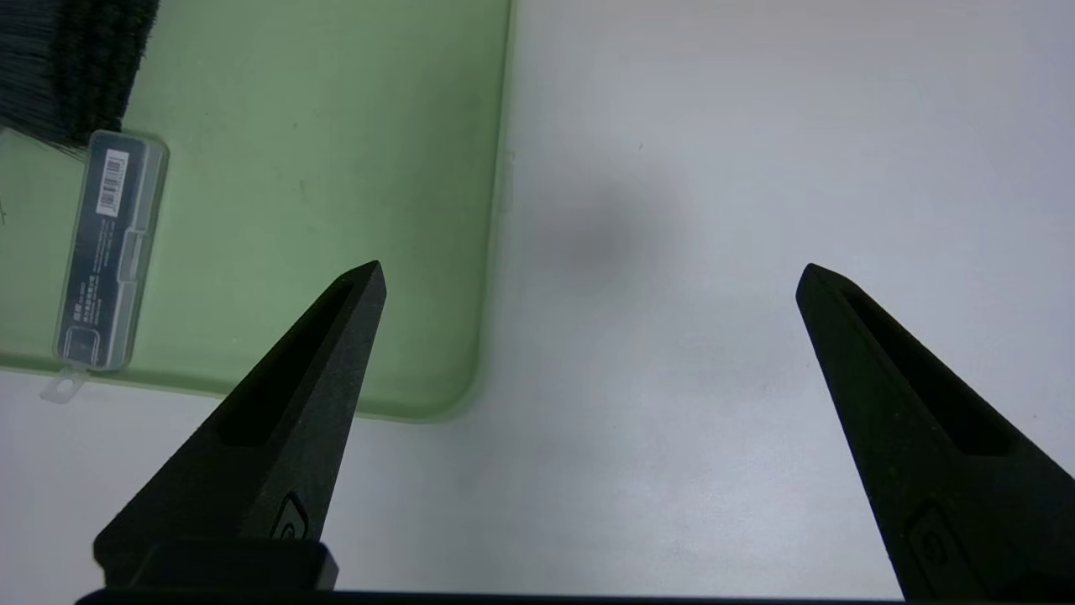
What length does the grey case have (cm)? No need to be exact. Format: JSON

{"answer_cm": 13}

